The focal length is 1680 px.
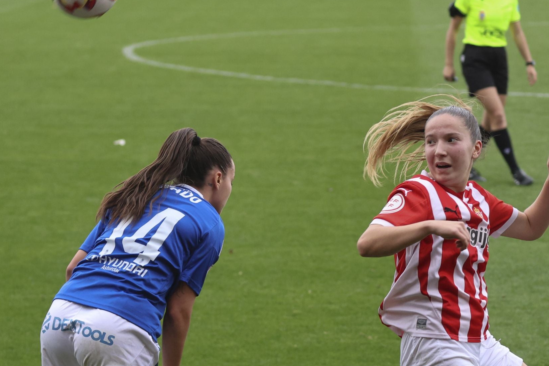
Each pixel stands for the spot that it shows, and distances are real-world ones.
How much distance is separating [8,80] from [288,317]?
18.1 metres

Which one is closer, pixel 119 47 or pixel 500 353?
pixel 500 353

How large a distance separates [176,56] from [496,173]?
15925 mm

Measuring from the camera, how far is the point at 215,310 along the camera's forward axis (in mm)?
12022

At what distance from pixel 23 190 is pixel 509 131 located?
23.1 feet

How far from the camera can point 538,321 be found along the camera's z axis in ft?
37.2

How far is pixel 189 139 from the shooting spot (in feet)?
24.0

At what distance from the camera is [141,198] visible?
7.06 meters

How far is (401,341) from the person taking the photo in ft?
22.7

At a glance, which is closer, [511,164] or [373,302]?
[373,302]

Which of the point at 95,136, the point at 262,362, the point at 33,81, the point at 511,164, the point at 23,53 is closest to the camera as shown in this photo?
the point at 262,362

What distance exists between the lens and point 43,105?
25242 millimetres

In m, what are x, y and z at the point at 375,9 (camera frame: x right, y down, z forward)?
(2.80, -4.80, 46.43)

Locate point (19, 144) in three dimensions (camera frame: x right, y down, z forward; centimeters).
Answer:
(-319, -49, 2102)

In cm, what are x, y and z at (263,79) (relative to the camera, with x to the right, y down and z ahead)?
(-19, -177, 2886)

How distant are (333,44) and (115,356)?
29519 millimetres

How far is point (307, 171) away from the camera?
18654 mm

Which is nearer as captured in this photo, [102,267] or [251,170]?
[102,267]

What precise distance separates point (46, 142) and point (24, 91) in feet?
20.3

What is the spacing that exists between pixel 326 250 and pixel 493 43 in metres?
4.44

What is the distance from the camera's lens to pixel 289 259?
1381cm

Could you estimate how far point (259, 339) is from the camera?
36.2 feet

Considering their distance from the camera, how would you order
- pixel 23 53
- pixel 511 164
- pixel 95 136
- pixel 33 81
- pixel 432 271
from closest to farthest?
1. pixel 432 271
2. pixel 511 164
3. pixel 95 136
4. pixel 33 81
5. pixel 23 53
